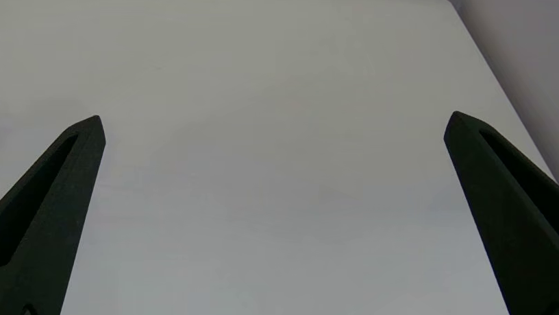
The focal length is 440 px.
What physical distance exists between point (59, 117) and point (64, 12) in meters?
0.245

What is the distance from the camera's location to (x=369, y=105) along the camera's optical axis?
505 millimetres

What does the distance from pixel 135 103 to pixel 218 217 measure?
180 millimetres

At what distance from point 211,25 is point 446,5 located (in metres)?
0.370

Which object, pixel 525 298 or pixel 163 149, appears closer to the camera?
pixel 525 298

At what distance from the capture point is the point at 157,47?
557 millimetres

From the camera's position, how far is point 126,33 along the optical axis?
1.880 ft

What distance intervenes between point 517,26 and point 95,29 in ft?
1.803

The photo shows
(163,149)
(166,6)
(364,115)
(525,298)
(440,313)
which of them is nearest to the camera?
(525,298)

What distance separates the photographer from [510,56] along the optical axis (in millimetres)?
599

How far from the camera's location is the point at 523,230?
0.094 m

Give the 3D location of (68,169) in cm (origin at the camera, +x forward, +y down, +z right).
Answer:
(9.4, 0.3, -4.7)

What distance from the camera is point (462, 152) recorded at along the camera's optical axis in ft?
0.396

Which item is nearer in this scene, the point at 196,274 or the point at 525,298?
the point at 525,298

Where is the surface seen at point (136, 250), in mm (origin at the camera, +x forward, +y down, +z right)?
(343, 74, -114)

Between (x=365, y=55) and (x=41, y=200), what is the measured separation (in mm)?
536

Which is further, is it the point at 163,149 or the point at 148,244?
the point at 163,149

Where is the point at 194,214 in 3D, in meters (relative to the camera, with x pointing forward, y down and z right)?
(0.374, 0.049, -0.073)

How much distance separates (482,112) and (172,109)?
342mm

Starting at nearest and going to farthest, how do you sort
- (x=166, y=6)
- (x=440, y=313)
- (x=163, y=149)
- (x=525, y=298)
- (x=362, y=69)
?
1. (x=525, y=298)
2. (x=440, y=313)
3. (x=163, y=149)
4. (x=362, y=69)
5. (x=166, y=6)

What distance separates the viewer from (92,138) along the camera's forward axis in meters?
0.109

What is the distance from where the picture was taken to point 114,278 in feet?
1.062

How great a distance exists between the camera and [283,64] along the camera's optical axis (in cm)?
55.1
